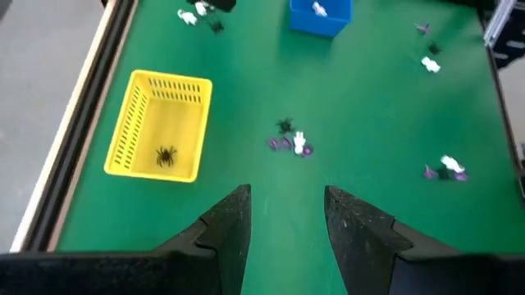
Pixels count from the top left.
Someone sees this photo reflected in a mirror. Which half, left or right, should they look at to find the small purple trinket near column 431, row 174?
Left.
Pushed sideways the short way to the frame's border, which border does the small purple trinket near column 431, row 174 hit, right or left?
Right.
